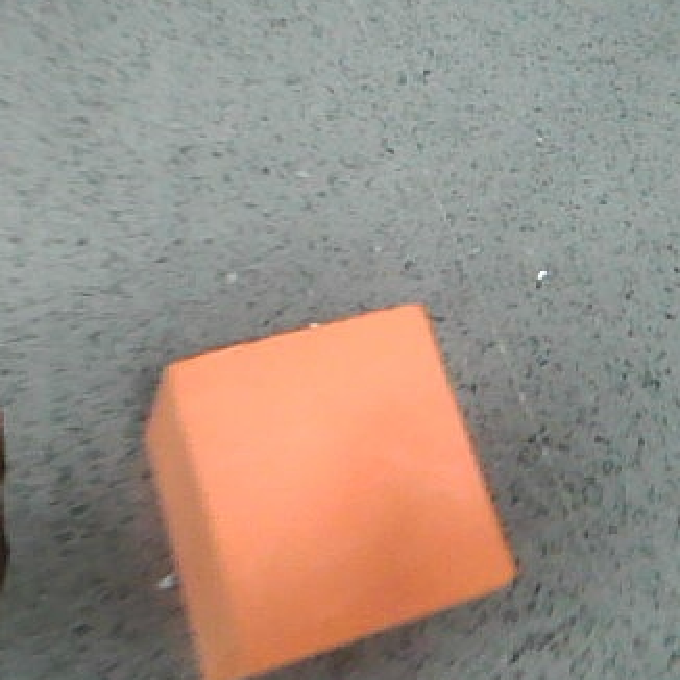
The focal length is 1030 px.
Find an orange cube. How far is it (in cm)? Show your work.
Location: (330, 510)
Edges: (265, 341), (363, 634)
Apparent size = √((363 − 265)² + (634 − 341)²) = 309 px
Physical size ≈ 6.0 cm
Distance from the camera = focal length × physical size ÷ apparent size = 1030 × 6.0 ÷ 309 = 20.0 cm
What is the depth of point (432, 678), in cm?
25.5
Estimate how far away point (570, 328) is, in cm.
31.2
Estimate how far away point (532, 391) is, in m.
0.299
